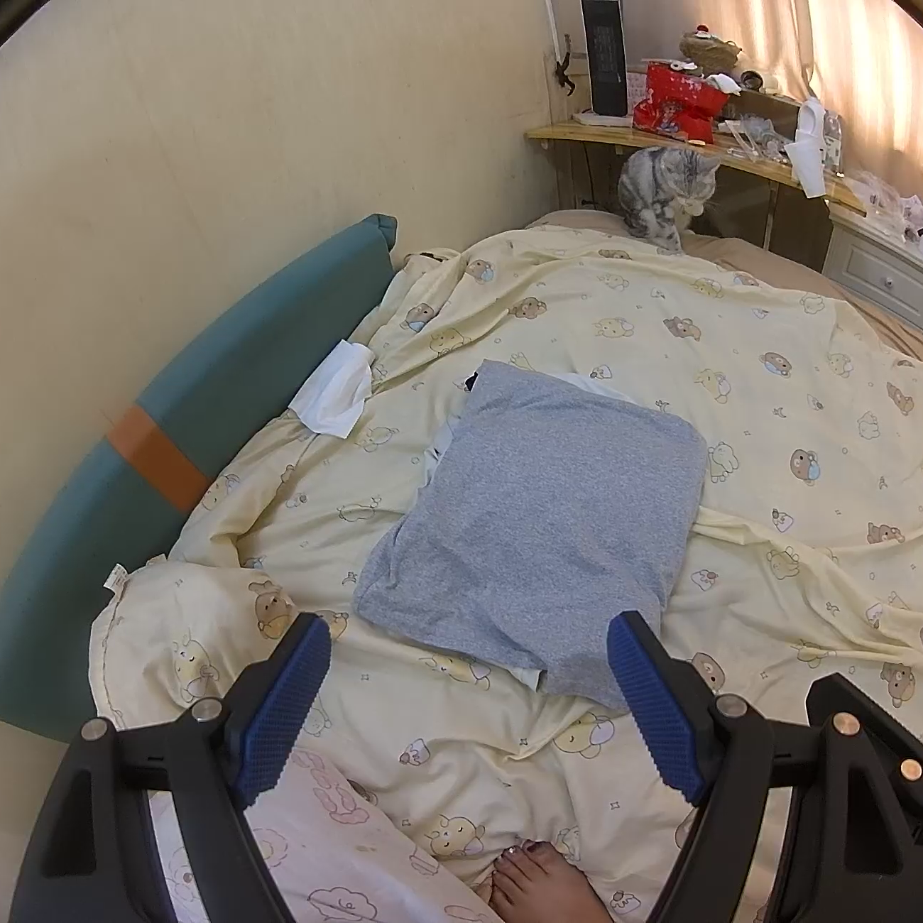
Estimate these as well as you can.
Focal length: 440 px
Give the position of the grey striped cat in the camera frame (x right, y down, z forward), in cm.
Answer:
39.8, -61.2, 68.1
